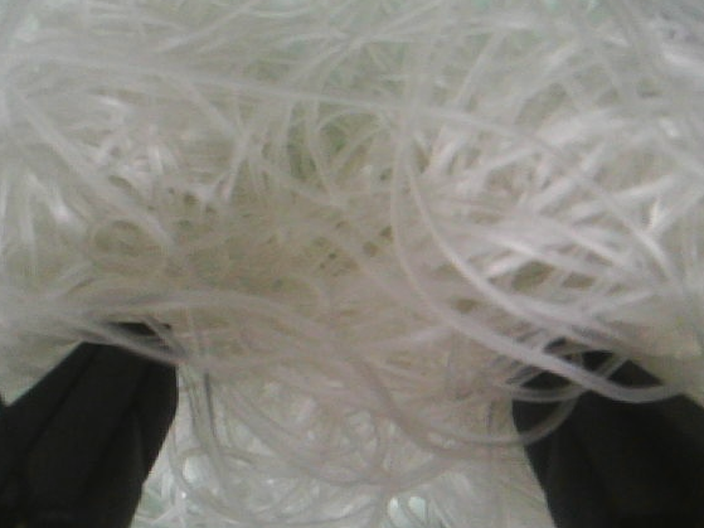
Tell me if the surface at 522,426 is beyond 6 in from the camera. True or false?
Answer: False
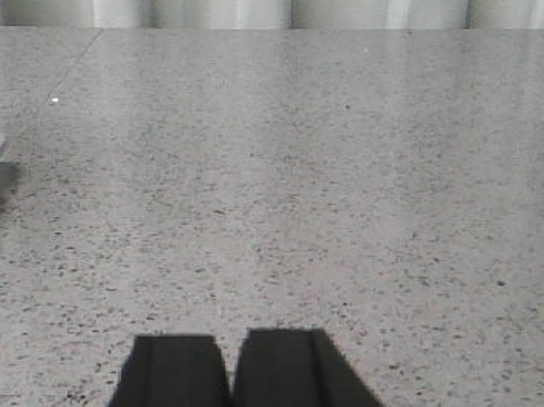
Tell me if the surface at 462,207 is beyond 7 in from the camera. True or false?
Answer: True
